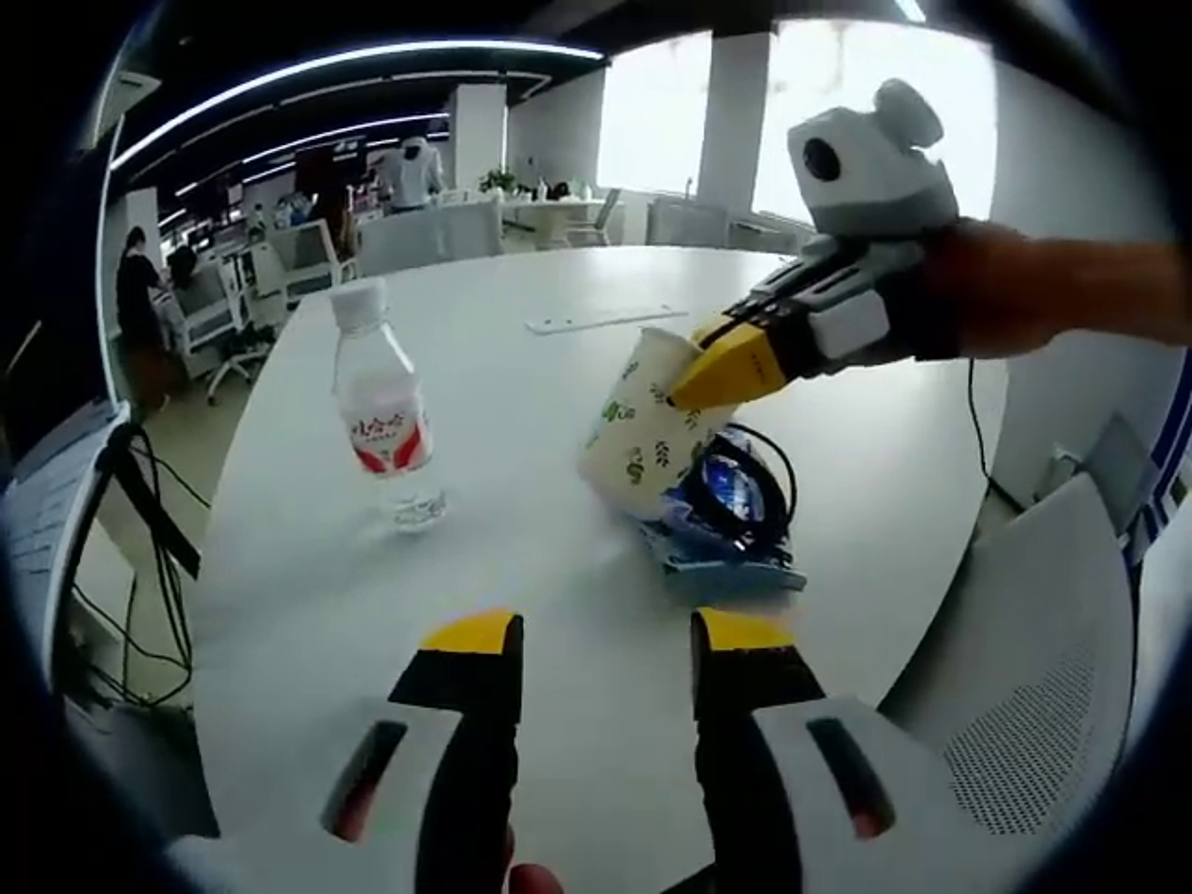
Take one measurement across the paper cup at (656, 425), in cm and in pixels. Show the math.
True size ≈ 5.0 cm
Opposite edges: (607, 399), (702, 450)
Apparent size = √((702 - 607)² + (450 - 399)²) = 108 px
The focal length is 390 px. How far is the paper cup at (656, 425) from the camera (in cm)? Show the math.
Depth = focal length · true size / apparent size = 390 · 5.0 / 108 = 18.1 cm
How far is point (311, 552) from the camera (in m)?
0.228
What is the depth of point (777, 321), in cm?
13.5
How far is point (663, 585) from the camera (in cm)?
24.4
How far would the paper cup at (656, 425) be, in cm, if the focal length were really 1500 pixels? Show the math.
Depth = focal length · true size / apparent size = 1500 · 5.0 / 108 = 69.4 cm
